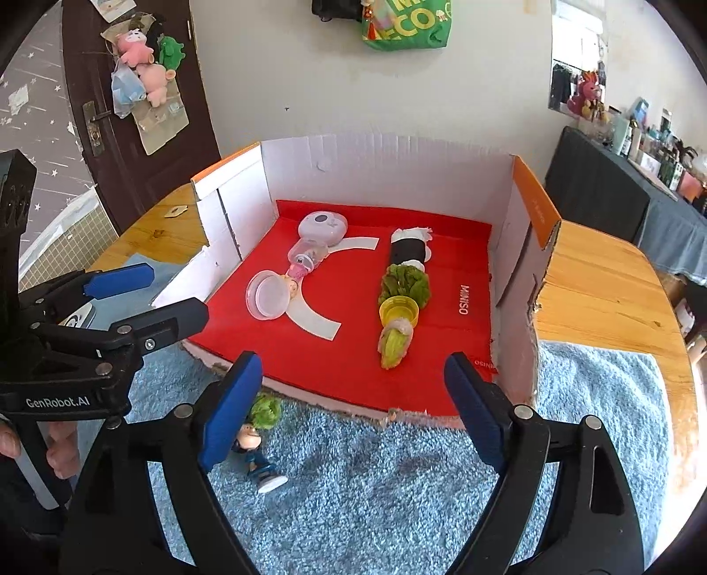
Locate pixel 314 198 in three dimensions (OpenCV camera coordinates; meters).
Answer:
(-0.043, -0.099, 0.309)

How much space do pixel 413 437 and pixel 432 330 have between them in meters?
0.085

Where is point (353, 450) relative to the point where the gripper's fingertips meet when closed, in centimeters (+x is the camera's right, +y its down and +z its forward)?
(0.0, 6.9, 2.0)

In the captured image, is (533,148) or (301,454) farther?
(533,148)

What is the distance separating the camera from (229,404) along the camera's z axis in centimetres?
8.0

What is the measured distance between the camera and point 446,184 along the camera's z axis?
0.811 feet

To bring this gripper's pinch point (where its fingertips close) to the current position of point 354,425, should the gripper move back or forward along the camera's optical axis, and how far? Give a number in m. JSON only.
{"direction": "forward", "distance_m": 0.031}

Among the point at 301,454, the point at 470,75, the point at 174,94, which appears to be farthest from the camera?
the point at 174,94

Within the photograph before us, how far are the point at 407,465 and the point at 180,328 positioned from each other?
149mm

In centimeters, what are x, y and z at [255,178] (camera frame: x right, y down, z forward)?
(-11.1, -12.0, 28.6)

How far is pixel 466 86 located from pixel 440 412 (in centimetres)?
121.2

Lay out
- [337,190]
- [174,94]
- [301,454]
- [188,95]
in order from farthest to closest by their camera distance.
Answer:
[188,95] > [174,94] > [337,190] > [301,454]

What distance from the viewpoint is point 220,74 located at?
41.05 inches

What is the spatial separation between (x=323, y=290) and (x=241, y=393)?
16.1cm

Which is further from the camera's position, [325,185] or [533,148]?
[533,148]

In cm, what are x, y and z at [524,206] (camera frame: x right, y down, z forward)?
(13.3, -5.8, 17.3)

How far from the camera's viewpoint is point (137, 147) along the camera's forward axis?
85.9 cm

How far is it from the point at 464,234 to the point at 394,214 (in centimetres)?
7.9

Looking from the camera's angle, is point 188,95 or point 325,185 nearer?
point 325,185

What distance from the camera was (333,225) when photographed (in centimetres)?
28.0

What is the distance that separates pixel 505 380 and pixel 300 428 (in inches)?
5.46

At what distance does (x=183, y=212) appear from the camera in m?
0.426

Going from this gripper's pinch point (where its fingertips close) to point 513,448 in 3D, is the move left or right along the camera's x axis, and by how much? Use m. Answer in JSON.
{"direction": "right", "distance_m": 0.044}

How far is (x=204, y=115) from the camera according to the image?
1.205 m

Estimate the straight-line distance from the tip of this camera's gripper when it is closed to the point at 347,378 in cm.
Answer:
5.8

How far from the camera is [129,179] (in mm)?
879

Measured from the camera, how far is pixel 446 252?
26.7 centimetres
